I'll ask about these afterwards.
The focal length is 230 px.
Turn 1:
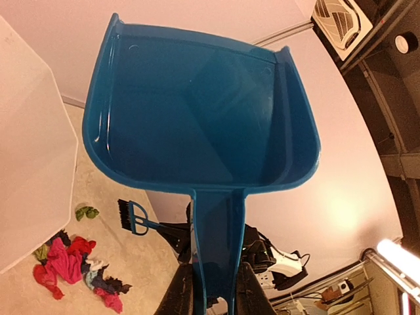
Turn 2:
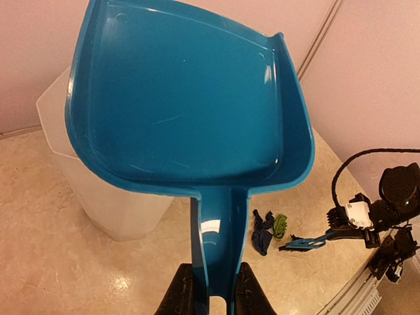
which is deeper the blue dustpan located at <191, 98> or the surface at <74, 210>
surface at <74, 210>
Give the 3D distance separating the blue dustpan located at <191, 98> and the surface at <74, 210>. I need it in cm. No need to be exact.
44
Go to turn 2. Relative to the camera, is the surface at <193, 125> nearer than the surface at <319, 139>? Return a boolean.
True
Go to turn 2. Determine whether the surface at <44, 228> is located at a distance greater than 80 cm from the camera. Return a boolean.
False
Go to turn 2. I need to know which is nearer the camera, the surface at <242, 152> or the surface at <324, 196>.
surface at <242, 152>
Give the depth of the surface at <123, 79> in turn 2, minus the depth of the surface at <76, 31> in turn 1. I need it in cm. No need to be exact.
-32
